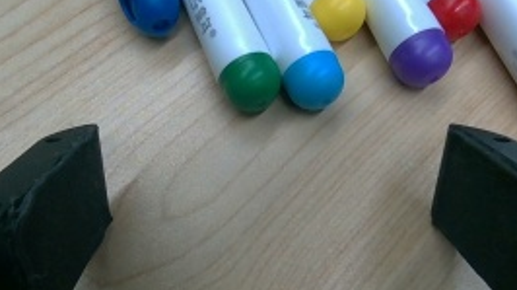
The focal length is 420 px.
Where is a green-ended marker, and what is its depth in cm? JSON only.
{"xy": [243, 65], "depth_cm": 10.2}
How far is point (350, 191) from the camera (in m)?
0.104
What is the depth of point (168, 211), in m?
0.101
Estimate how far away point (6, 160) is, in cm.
10.6
